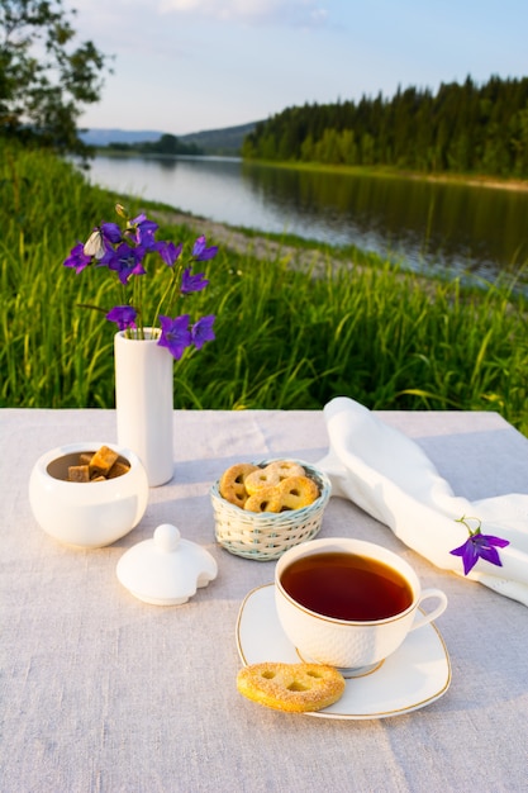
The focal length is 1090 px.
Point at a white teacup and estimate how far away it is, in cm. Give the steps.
Position in the image: (348, 601)
Edges: (275, 589), (441, 613)
Apparent size = √((441 − 275)² + (613 − 589)²) = 168 px
Actual size ≈ 12.0 cm
Depth = focal length × actual size ÷ apparent size = 1090 × 12.0 ÷ 168 = 77.9 cm
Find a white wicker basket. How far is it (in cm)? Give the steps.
Position in the image: (269, 523)
Edges: (217, 537), (326, 504)
Apparent size = √((326 − 217)² + (537 − 504)²) = 114 px
Actual size ≈ 9.4 cm
Depth = focal length × actual size ÷ apparent size = 1090 × 9.4 ÷ 114 = 89.9 cm
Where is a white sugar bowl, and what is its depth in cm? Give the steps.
Position in the image: (86, 498)
Edges: (29, 492), (146, 503)
Apparent size = √((146 − 29)² + (503 − 492)²) = 118 px
Actual size ≈ 9.6 cm
Depth = focal length × actual size ÷ apparent size = 1090 × 9.6 ÷ 118 = 88.7 cm
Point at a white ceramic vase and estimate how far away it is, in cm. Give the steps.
Position in the image: (146, 403)
Edges: (144, 329), (156, 485)
Apparent size = √((156 − 144)² + (485 − 329)²) = 156 px
Actual size ≈ 14.4 cm
Depth = focal length × actual size ÷ apparent size = 1090 × 14.4 ÷ 156 = 100.6 cm
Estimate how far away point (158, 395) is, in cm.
101.3
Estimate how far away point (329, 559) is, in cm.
82.1
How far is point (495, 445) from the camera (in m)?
1.195
